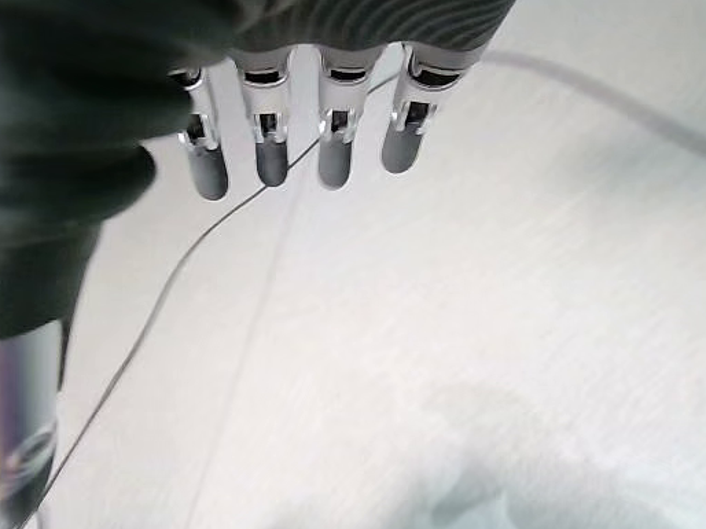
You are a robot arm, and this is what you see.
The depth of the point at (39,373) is 0.06 m.
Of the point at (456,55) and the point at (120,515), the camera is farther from the point at (120,515).
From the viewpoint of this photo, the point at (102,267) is 0.94 m away.
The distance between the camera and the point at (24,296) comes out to 0.05 m.
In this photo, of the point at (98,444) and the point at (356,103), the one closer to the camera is the point at (356,103).
